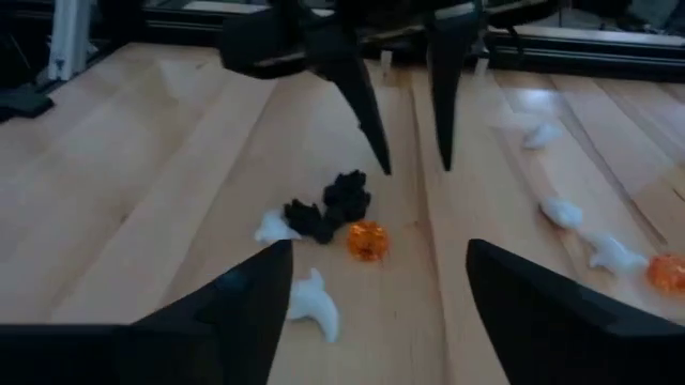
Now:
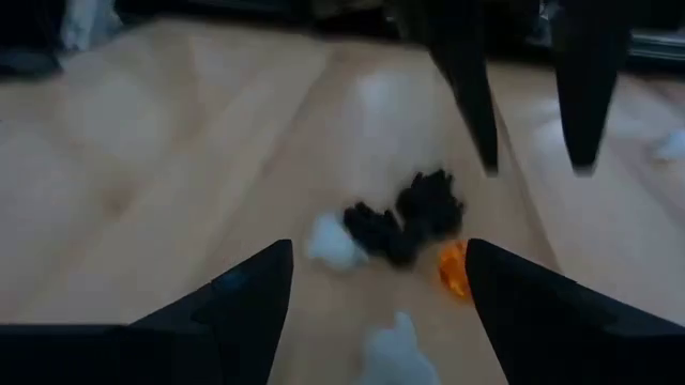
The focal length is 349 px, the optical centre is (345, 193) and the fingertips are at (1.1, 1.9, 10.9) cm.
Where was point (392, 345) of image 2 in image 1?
[306, 290]
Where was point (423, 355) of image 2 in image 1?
[328, 295]
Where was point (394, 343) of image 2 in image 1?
[307, 289]
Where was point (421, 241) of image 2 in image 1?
[337, 223]
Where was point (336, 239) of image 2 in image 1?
[278, 226]
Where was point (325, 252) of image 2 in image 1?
[270, 237]
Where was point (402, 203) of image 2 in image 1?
[325, 197]
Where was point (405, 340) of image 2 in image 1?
[315, 286]
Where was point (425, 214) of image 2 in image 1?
[339, 204]
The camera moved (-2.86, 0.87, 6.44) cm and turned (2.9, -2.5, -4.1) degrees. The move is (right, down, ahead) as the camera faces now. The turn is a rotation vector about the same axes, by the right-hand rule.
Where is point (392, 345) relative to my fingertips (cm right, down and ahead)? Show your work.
In image 1: (306, 290)
Lens distortion: small
Without the rotation = (306, 290) rotated by (-2.9, 2.5, 4.1) degrees = (313, 306)
Parallax in x = 313 - 392 = -79 px
Pixels from centre = 313 - 345 = -32 px
Depth = (focal length · move right - pixels from centre · move ahead) / parallax = (349 · (-2.86) - (-32) · 6.44) / (-79) = (-998.14 - (-206.08)) / (-79) = -792.06 / (-79) = 10.0 cm
Right of the camera = (x - centre x) · depth / focal length = (392 - 345) · 10.0 / 349 = 1.3 cm
Down from the camera = (y - centre y) · depth / focal length = (345 - 193) · 10.0 / 349 = 4.4 cm
Offset = (right, down, depth) - fingertips = (1.3, 4.4, 10.0) - (1.1, 1.9, 10.9) = (0.2, 2.5, -0.9) cm
Between the fingers? no
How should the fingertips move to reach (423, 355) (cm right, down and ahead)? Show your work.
In image 1: (328, 295)
Lens distortion: small
Without the rotation = (328, 295) rotated by (-2.9, 2.5, 4.1) degrees = (335, 313)
Parallax in x = 335 - 423 = -88 px
Pixels from centre = 335 - 345 = -10 px
Depth = (focal length · move right - pixels from centre · move ahead) / parallax = (349 · (-2.86) - (-10) · 6.44) / (-88) = (-998.14 - (-64.4)) / (-88) = -933.74 / (-88) = 10.6 cm
Right of the camera = (x - centre x) · depth / focal length = (423 - 345) · 10.6 / 349 = 2.4 cm
Down from the camera = (y - centre y) · depth / focal length = (355 - 193) · 10.6 / 349 = 4.9 cm
Offset = (right, down, depth) - fingertips = (2.4, 4.9, 10.6) - (1.1, 1.9, 10.9) = (1.3, 3.0, -0.3) cm
Between the fingers? no
